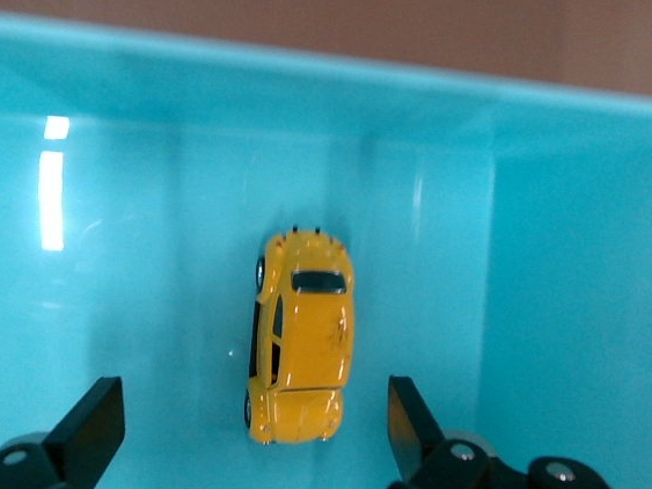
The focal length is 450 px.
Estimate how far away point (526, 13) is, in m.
0.26
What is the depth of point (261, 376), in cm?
20.7
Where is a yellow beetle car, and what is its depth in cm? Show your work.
Location: (300, 336)
Edges: (293, 443), (311, 231)
Apparent size = √((311 − 293)² + (443 − 231)²) = 213 px
Actual size ≈ 9.6 cm
Depth = focal length × actual size / apparent size = 450 × 9.6 / 213 = 20.3 cm
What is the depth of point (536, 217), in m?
0.23
